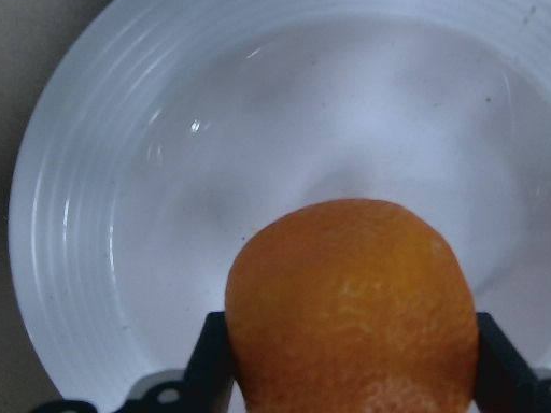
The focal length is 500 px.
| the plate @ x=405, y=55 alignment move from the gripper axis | 0.7 inches to the right, then 3.5 inches up. |
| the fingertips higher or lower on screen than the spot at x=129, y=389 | Higher. |
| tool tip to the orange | 1.6 inches. |
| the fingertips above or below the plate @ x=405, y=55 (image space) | Below. |
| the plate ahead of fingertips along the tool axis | 0.3 inches. |
